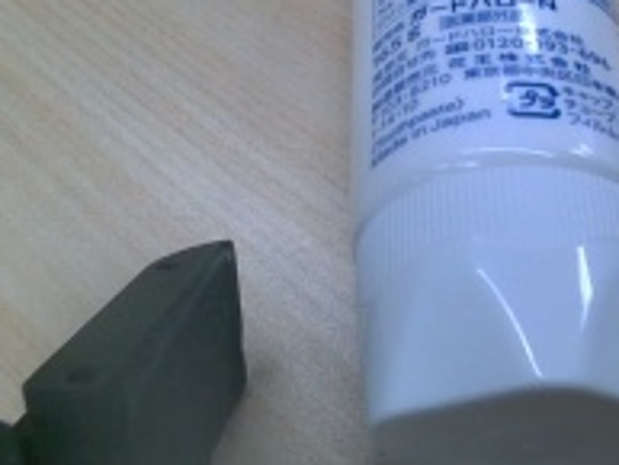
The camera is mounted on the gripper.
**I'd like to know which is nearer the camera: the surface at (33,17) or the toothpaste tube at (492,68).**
The toothpaste tube at (492,68) is nearer.

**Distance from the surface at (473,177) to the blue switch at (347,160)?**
I'd need a view that shows the blue switch, and this one doesn't.

